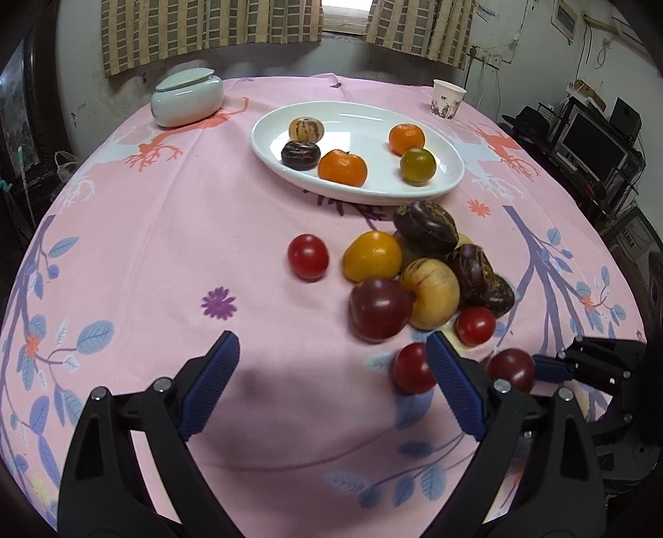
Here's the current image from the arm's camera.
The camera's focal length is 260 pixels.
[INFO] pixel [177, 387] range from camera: 2.7in.
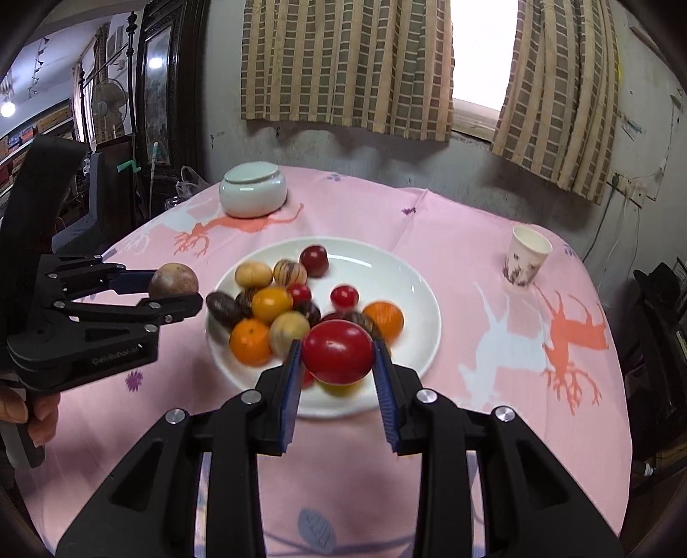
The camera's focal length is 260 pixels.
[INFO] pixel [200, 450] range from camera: 2.4in.
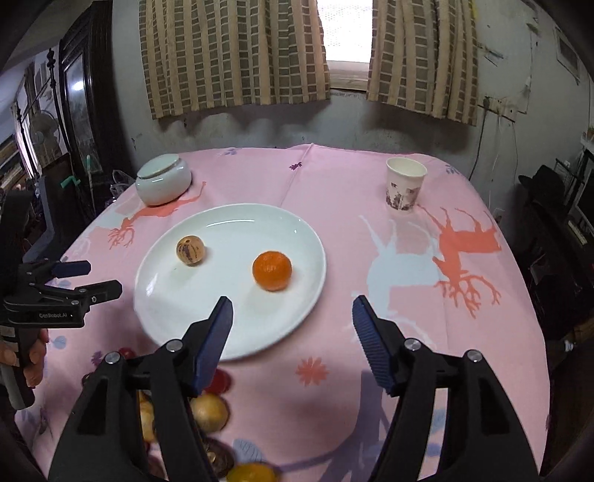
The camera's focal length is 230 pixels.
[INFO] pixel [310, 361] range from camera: 8.3in.
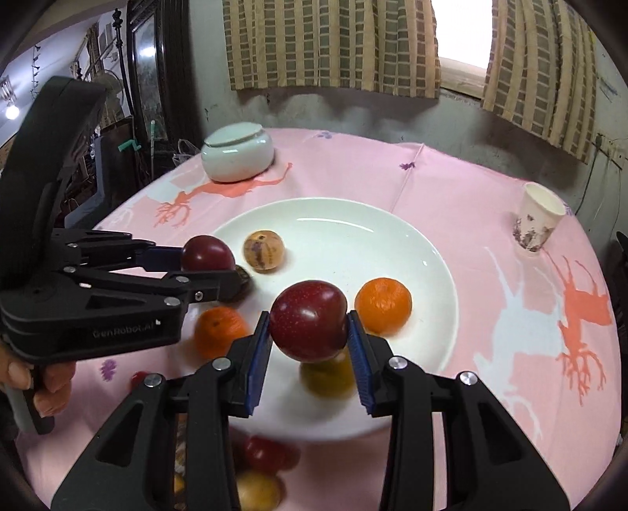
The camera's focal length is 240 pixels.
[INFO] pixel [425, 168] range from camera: 14.9in.
